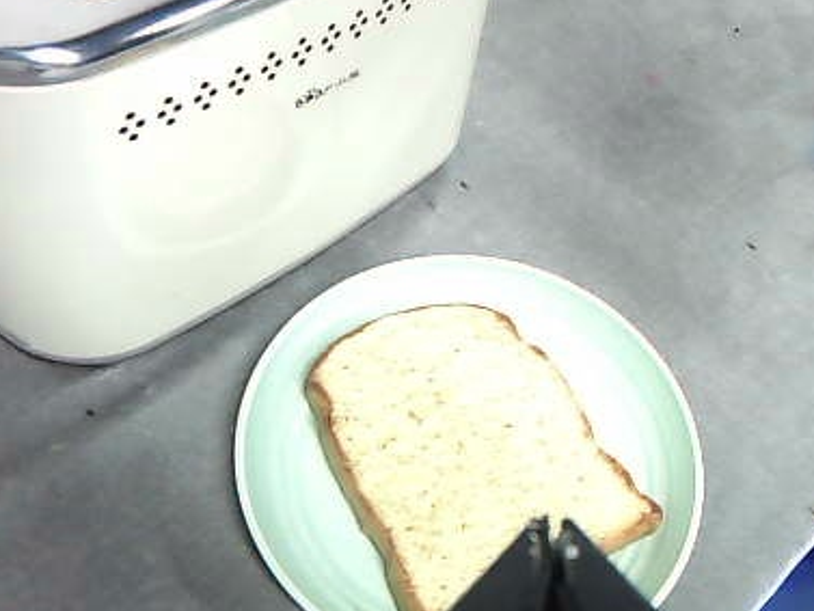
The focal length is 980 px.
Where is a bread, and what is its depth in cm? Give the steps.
Position in the image: (456, 432)
Edges: (351, 502), (574, 398)
Apparent size = √((574 − 351)² + (502 − 398)²) = 246 px
Real size ≈ 11.3 cm
Depth = focal length × real size ÷ apparent size = 980 × 11.3 ÷ 246 = 45.0 cm
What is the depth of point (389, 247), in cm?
49.1
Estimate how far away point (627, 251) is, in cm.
52.6
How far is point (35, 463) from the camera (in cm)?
39.5
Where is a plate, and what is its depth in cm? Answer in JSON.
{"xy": [316, 551], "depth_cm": 39.6}
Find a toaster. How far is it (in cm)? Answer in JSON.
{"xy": [154, 61], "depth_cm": 29.9}
